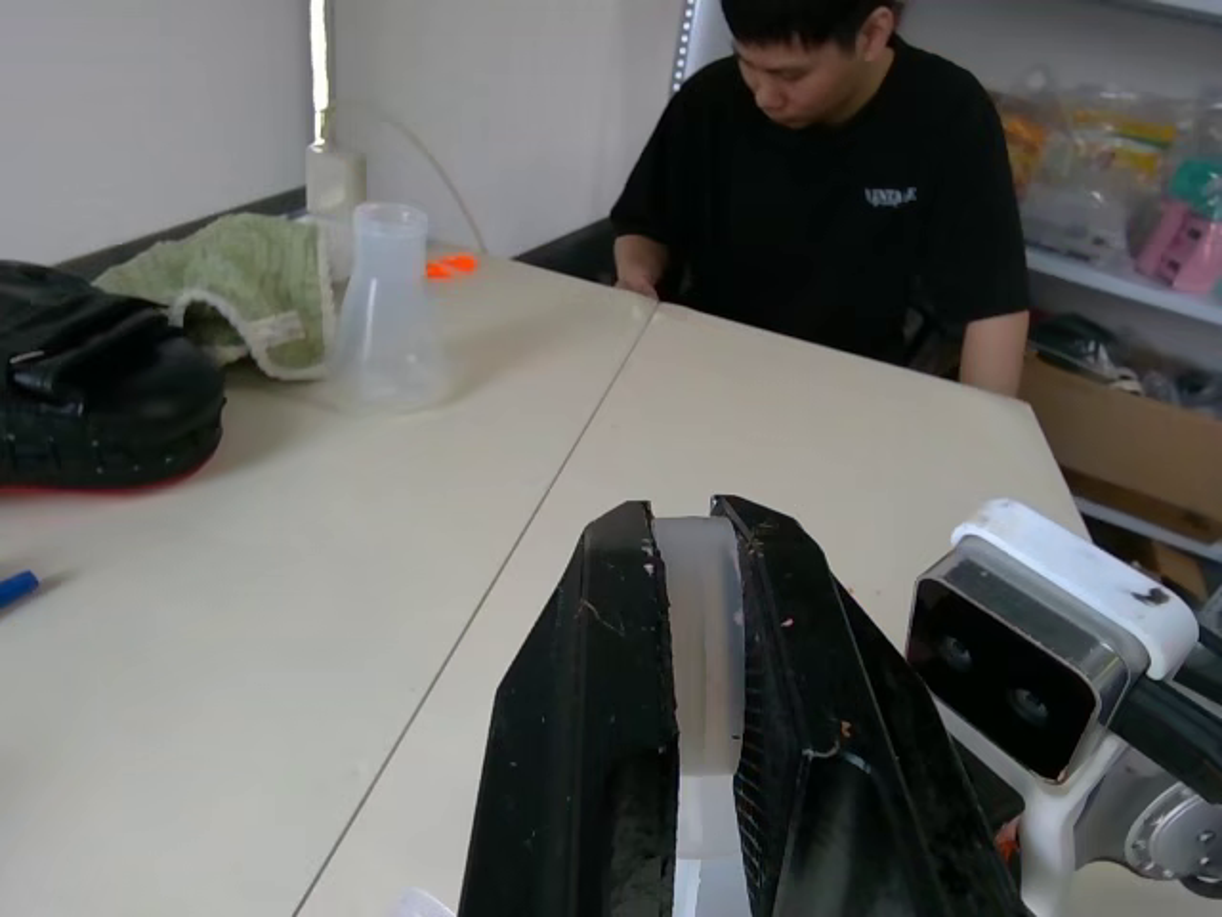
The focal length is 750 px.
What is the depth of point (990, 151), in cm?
91.4
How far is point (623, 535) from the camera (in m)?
0.084
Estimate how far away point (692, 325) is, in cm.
77.0
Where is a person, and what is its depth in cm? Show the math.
Location: (821, 172)
Opposite edges: (660, 118), (1018, 216)
Span in pixels = sqrt((1018 - 660)^2 + (216 - 118)^2) = 371 px
Real span ≈ 48.4 cm
Depth = focal length * real span / span in pixels = 750 * 48.4 / 371 = 97.8 cm
